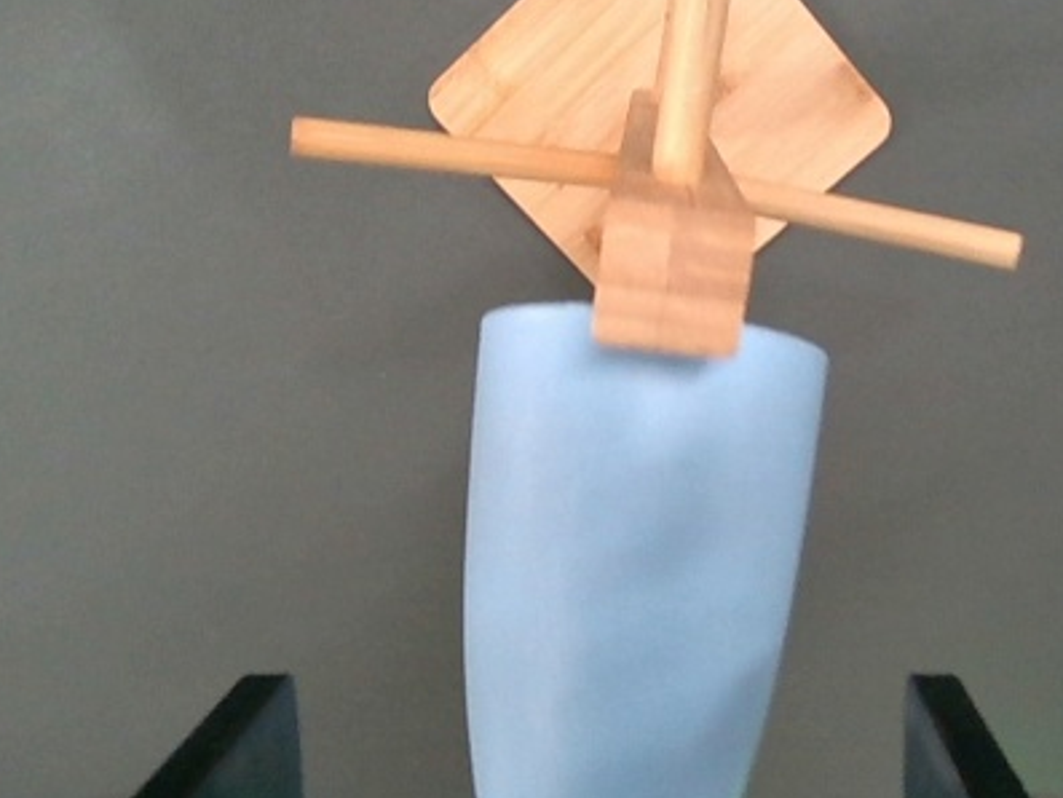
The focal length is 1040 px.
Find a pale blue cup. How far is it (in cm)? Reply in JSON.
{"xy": [638, 477], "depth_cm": 19.0}
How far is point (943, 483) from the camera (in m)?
0.55
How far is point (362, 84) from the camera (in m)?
0.49
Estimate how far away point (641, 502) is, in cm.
19.1
